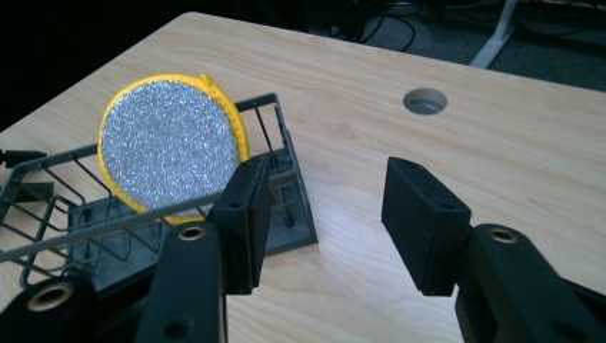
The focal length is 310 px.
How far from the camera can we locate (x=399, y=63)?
1.398 feet

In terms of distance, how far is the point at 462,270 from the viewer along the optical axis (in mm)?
73

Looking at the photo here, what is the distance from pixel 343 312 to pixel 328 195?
0.365ft

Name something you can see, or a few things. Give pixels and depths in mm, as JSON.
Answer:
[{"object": "rack", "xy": [297, 232], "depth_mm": 274}, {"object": "disc", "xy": [167, 146], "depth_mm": 237}]

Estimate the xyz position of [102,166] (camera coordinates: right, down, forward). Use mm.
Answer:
(-155, -4, 239)

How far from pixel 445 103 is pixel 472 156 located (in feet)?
0.29

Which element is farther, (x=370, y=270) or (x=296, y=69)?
(x=296, y=69)

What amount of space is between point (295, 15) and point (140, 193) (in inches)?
62.04

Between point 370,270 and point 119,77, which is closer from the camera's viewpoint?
point 370,270

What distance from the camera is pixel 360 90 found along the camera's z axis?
404mm

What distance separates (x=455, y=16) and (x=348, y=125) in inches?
65.57

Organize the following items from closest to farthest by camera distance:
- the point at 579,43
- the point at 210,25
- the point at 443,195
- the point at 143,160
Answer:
the point at 443,195 < the point at 143,160 < the point at 210,25 < the point at 579,43

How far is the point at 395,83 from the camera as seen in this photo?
1.315ft

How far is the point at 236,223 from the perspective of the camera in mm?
73

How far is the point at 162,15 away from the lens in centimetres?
97.2

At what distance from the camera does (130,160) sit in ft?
0.78

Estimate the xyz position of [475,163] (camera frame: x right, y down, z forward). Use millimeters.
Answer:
(171, -8, 306)

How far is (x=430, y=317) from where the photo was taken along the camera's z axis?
0.753ft
